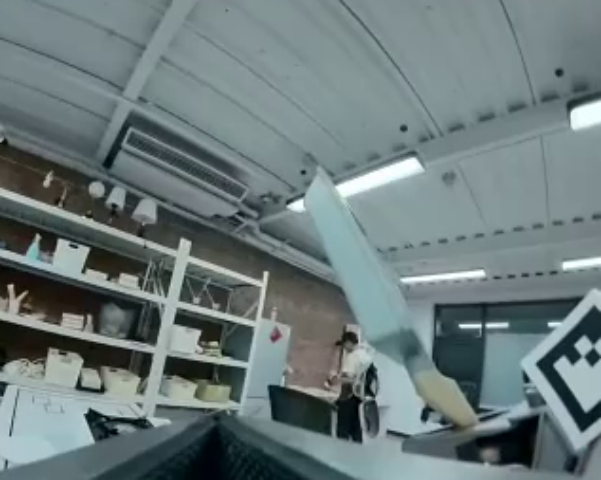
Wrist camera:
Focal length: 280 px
How far does the surface at (131, 304) lie from the point of view of this shot?
A: 4.11 metres B: 2.44 metres
B: 2.44 metres
Which has the larger distance to the camera, the pan located at (340, 258) or the surface at (93, 257)?
A: the pan located at (340, 258) B: the surface at (93, 257)
B: the surface at (93, 257)
Distance of the surface at (463, 200) from the lens?
A: 1.12 metres B: 3.03 metres C: 5.00 metres D: 1.84 metres
B: 3.03 metres
Depth reading at the surface at (215, 279)?
A: 14.24 metres B: 6.61 metres C: 3.07 metres D: 30.69 metres
C: 3.07 metres
What is the Euclidean distance between the pan located at (340, 258) and the surface at (131, 304)?
A: 2.83 metres B: 5.39 metres
A: 2.83 metres
Based on this photo, what's the distance between the surface at (215, 279) and the surface at (93, 257)?
A: 0.94 metres B: 1.34 metres
B: 1.34 metres
what is distance of the surface at (256, 112) to the camera
A: 7.27 metres B: 4.01 metres C: 13.18 metres D: 2.21 metres
D: 2.21 metres
